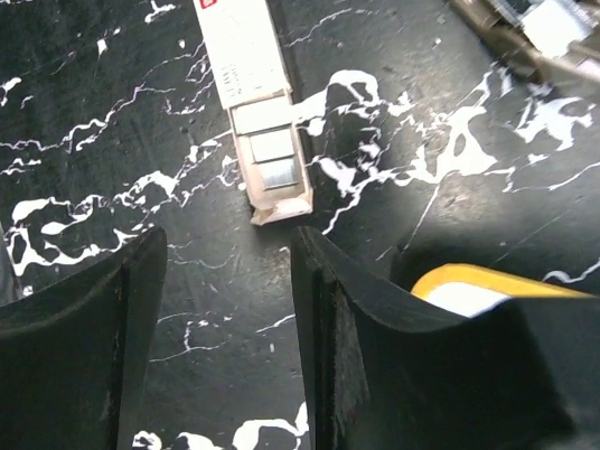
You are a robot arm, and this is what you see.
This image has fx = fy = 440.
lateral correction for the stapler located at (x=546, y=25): Right
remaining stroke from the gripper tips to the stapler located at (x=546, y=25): 0.053 metres
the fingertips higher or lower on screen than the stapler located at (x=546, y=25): Lower
